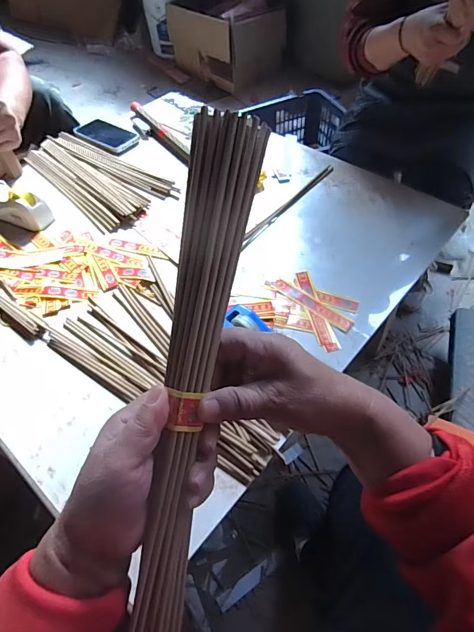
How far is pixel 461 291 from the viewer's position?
45.33 inches

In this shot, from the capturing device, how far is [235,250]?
258 mm

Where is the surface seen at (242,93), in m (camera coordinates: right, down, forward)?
(0.027, -1.030, 1.857)

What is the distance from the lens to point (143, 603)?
25.5cm

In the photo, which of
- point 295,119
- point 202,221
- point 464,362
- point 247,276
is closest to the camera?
point 202,221

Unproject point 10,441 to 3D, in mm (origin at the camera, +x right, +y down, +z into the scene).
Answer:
(-282, 157, 495)

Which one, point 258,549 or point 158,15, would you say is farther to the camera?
point 158,15

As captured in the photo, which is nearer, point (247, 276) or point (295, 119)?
point (247, 276)

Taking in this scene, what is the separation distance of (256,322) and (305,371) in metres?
0.269

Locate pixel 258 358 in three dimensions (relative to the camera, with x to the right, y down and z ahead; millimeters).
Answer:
(14, 28, 265)

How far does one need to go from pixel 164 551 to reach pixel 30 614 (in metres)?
0.080

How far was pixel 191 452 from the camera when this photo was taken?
0.841ft

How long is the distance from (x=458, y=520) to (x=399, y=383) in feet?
2.557

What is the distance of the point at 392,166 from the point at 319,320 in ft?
1.956

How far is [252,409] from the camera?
0.259 m

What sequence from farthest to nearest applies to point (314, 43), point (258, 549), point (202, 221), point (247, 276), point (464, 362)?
1. point (314, 43)
2. point (464, 362)
3. point (258, 549)
4. point (247, 276)
5. point (202, 221)

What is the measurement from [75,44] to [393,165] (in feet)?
6.963

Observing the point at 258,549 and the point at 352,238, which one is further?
the point at 258,549

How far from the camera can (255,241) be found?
0.703 m

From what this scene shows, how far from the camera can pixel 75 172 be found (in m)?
0.833

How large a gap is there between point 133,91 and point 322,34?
0.929m

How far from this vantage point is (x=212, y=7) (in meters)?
1.914

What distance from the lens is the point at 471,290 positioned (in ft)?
3.798
